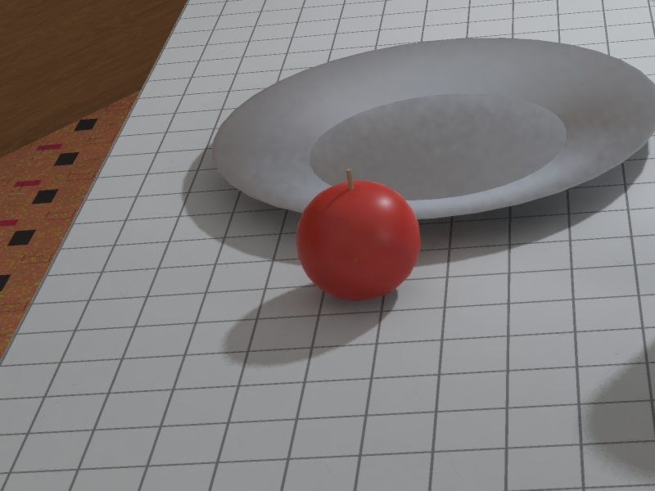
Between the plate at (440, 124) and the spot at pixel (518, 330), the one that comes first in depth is the spot at pixel (518, 330).
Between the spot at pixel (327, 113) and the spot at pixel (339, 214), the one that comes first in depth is the spot at pixel (339, 214).
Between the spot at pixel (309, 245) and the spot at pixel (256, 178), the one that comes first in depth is the spot at pixel (309, 245).
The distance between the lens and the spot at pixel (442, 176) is 95.9 centimeters.
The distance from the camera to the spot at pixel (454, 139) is 100.3 centimeters.
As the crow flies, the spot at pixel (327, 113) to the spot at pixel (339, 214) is 24.3 centimeters.
